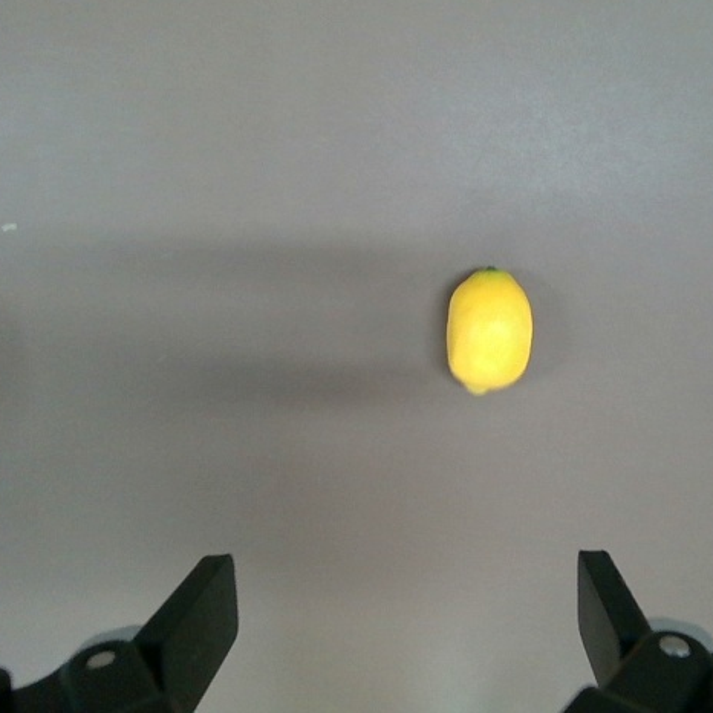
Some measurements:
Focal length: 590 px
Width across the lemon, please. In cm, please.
5.8 centimetres
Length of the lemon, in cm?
8.6 centimetres
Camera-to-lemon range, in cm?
39.9 centimetres
